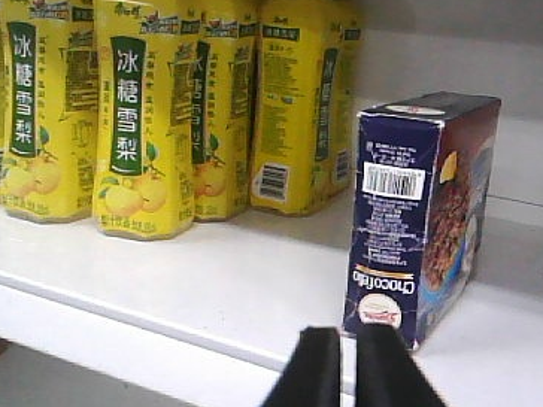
For the surface at [422, 322] and the surface at [5, 367], whose distance to the camera is larger?
[A] the surface at [422, 322]
[B] the surface at [5, 367]
B
How far off is the surface at [102, 85] from whoever took this picture?
[A] 108 centimetres
[B] 51 centimetres
[C] 158 centimetres
[D] 74 centimetres
B
Compare the depth of the surface at [527, 52] and the surface at [275, 252]. Which is farther?
[A] the surface at [275, 252]
[B] the surface at [527, 52]
B
Which is further into the scene, the surface at [220, 35] or the surface at [476, 112]?
[A] the surface at [476, 112]
[B] the surface at [220, 35]
B
How far does the surface at [422, 322] sit from the surface at [527, 52]?
[A] 32 centimetres
[B] 88 centimetres
[C] 53 centimetres
A
